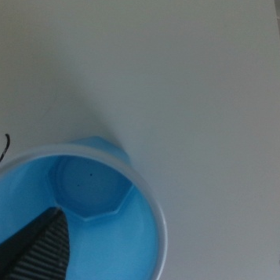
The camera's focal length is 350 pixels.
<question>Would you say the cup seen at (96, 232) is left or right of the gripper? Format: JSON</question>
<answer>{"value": "left"}</answer>
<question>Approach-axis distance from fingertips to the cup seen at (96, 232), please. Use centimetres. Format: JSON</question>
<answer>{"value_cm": 6.1}</answer>
